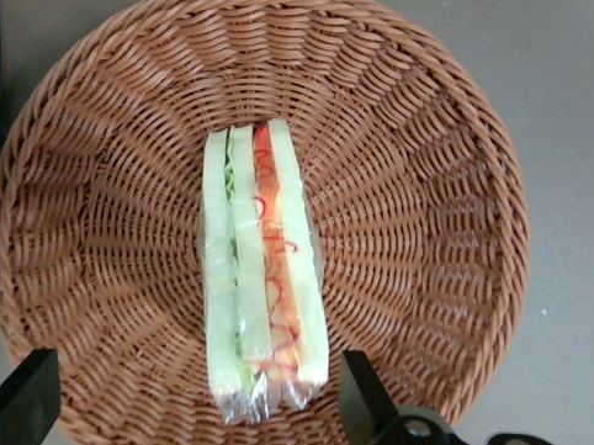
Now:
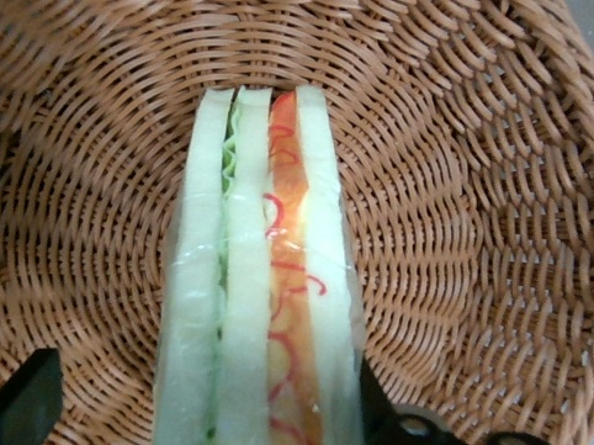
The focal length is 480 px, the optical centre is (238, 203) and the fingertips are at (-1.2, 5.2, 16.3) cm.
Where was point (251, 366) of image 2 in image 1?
[255, 295]
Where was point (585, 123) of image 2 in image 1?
[466, 113]
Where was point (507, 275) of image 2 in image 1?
[446, 225]
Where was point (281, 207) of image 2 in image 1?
[264, 203]
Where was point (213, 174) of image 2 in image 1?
[220, 189]
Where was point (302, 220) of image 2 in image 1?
[278, 208]
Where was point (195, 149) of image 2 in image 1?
[207, 175]
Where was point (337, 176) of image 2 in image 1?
[300, 177]
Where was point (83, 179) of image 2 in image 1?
[136, 206]
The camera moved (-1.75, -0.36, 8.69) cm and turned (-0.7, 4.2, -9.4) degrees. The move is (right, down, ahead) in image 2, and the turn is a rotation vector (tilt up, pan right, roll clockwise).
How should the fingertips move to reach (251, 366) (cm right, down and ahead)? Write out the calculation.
Match in image 1: (255, 295)
Lens distortion: small
Without the rotation = (255, 295) rotated by (0.7, -4.2, 9.4) degrees = (205, 288)
Parallax in y = 288 − 366 = -78 px
Pixels from centre = 288 − 203 = 85 px
Depth = (focal length × move down − pixels from centre × move ahead) / parallax = (480 × (-0.36) − 85 × 8.69) / (-78) = (-172.8 − 738.65) / (-78) = -911.45 / (-78) = 11.7 cm
Right of the camera = (x − centre x) × depth / focal length = (251 − 238) × 11.7 / 480 = 0.3 cm
Down from the camera = (y − centre y) × depth / focal length = (366 − 203) × 11.7 / 480 = 4.0 cm
Offset = (right, down, depth) − fingertips = (0.3, 4.0, 11.7) − (-1.2, 5.2, 16.3) = (1.5, -1.2, -4.6) cm
If I closed now, would that point be between the fingertips? no
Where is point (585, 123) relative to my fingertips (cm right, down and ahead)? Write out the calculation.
Match in image 1: (466, 113)
Lens distortion: small
Without the rotation = (466, 113) rotated by (0.7, -4.2, 9.4) degrees = (436, 144)
Parallax in x = 436 − 585 = -149 px
Pixels from centre = 436 − 238 = 198 px
Depth = (focal length × move right − pixels from centre × move ahead) / parallax = (480 × (-1.75) − 198 × 8.69) / (-149) = (-840 − 1720.62) / (-149) = -2560.62 / (-149) = 17.2 cm
Right of the camera ≈ 12.6 cm
Down from the camera ≈ -2.9 cm
Offset = (right, down, depth) − fingertips = (12.6, -2.9, 17.2) − (-1.2, 5.2, 16.3) = (13.8, -8.1, 0.9) cm
If I closed now, would that point be between the fingertips? no
